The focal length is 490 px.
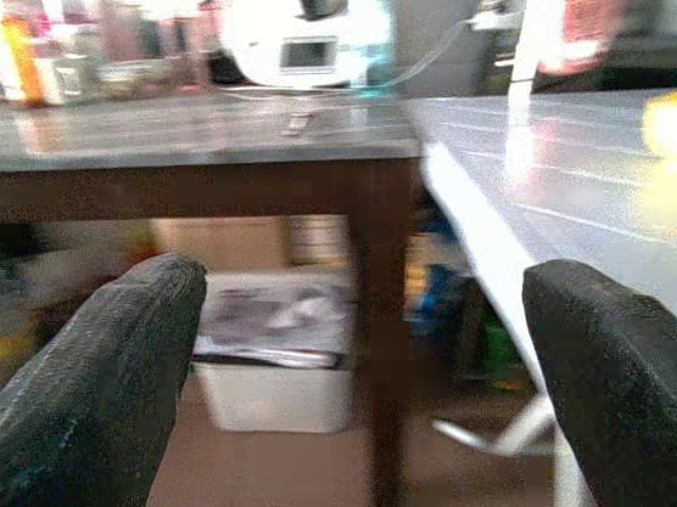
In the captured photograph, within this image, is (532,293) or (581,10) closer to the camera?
(532,293)

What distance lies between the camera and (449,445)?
1.055 metres

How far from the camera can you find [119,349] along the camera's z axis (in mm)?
66

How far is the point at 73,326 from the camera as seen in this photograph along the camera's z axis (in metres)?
0.068

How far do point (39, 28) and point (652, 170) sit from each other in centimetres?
120.2

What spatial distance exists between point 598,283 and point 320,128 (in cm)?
59.0

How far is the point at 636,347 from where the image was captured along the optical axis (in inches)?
2.69

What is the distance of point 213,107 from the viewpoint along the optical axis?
833 mm

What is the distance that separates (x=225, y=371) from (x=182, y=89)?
60.0 centimetres

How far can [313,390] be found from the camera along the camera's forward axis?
3.349ft

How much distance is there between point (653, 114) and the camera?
427 mm

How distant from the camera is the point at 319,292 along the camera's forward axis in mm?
1094

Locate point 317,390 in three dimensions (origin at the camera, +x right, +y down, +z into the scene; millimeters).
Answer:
(-45, 285, 1020)

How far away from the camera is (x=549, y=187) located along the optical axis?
39.3 centimetres

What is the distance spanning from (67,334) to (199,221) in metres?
1.093

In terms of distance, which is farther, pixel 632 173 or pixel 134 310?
pixel 632 173

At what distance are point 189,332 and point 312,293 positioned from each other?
1007 millimetres

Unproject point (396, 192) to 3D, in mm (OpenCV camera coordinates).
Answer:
(70, -75, 603)

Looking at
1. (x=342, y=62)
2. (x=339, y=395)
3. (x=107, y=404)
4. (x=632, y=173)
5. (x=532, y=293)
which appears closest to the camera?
(x=107, y=404)

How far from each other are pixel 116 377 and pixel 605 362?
0.070 m

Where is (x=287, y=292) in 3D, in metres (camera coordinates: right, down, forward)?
(-0.117, 0.088, 1.122)

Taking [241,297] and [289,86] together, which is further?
[241,297]

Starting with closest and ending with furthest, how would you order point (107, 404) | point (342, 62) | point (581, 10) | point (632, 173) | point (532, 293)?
point (107, 404) < point (532, 293) < point (632, 173) < point (581, 10) < point (342, 62)
